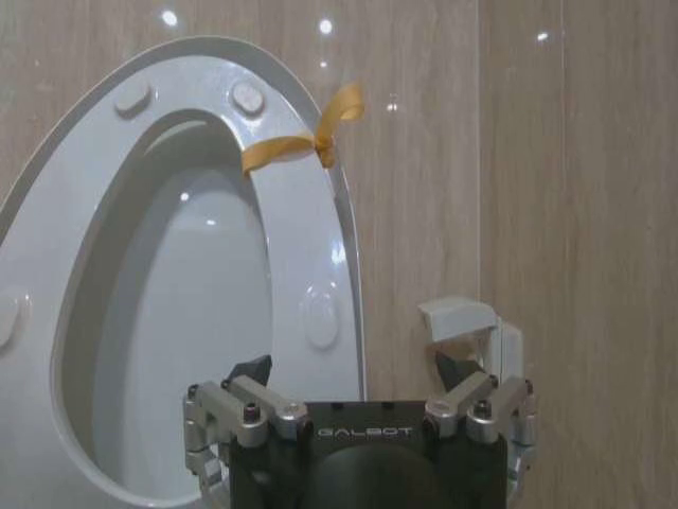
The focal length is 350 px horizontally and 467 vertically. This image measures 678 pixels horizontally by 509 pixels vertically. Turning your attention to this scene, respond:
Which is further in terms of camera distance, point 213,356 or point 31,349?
point 213,356

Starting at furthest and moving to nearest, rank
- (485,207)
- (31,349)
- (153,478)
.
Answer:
(485,207)
(153,478)
(31,349)

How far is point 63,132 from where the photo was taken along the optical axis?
0.389 meters

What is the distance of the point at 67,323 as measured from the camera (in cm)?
33.5

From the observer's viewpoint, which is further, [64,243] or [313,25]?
[313,25]

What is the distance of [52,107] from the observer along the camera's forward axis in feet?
2.255

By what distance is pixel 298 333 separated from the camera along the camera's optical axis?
1.073 feet

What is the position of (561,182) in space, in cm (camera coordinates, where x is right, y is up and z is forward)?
(29.9, 8.0, 47.5)

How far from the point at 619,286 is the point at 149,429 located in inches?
21.05

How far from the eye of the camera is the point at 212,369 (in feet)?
1.304

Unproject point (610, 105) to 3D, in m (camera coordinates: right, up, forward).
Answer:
(0.305, 0.133, 0.395)

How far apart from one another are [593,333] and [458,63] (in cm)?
50.5

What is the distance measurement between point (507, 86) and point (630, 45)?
0.253 meters

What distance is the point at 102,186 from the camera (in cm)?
36.1

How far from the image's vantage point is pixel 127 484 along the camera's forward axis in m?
0.364

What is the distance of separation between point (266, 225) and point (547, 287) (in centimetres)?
41.0

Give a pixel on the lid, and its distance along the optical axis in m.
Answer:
(318, 276), 0.340 m

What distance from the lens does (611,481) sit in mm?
396
